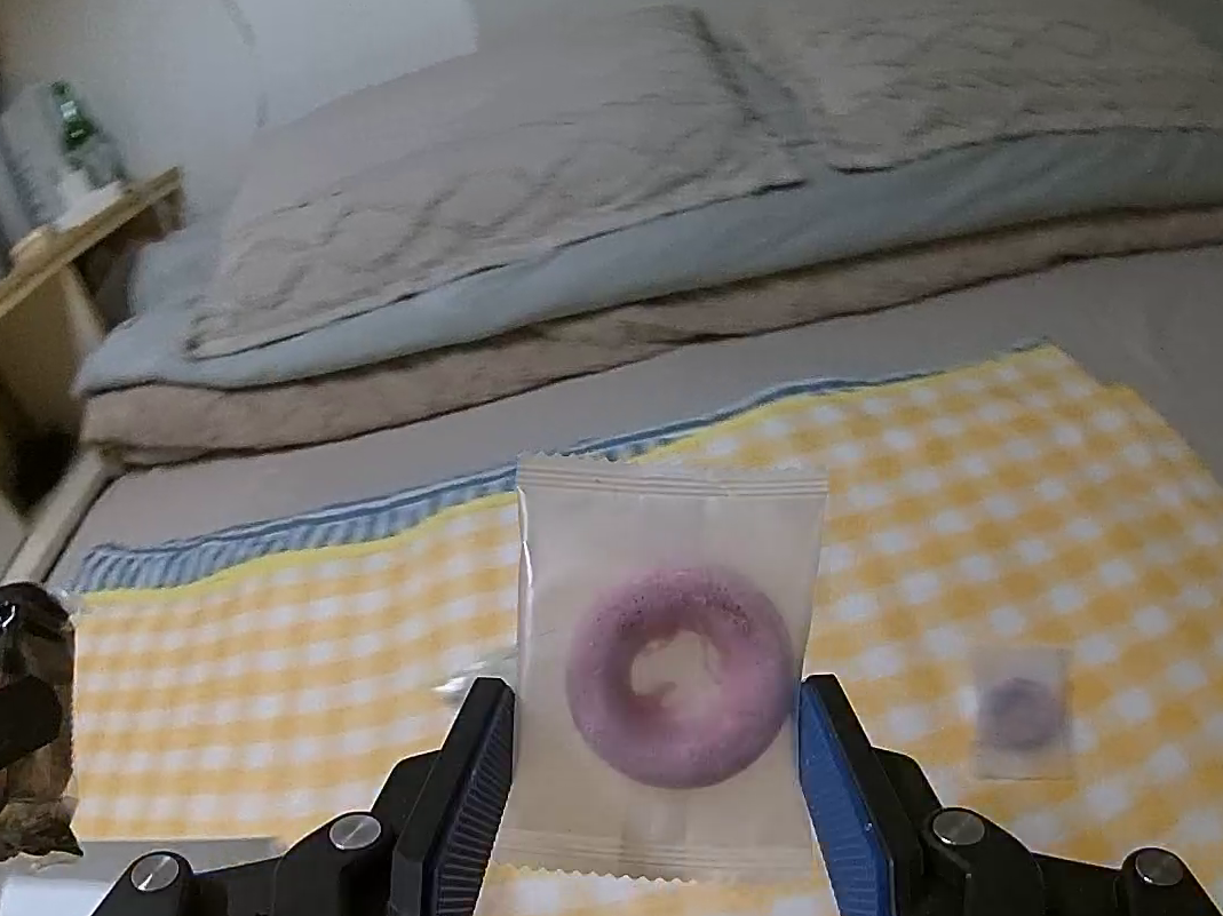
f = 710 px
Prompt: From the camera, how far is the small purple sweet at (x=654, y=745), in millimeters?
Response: About 116 mm.

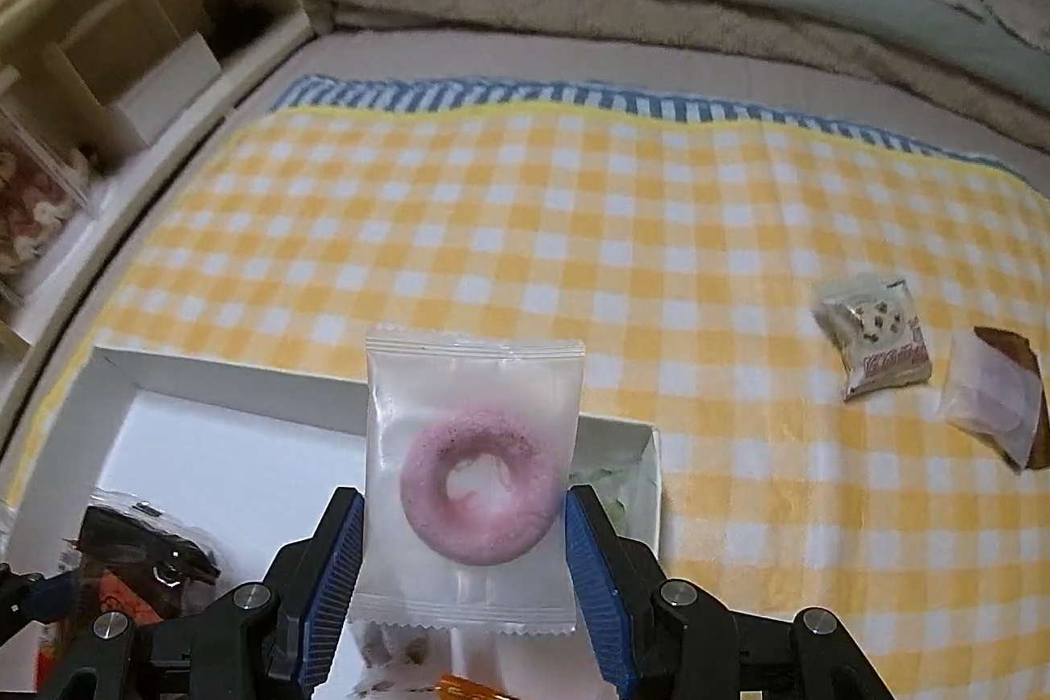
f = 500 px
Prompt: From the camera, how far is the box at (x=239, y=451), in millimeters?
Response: About 247 mm.

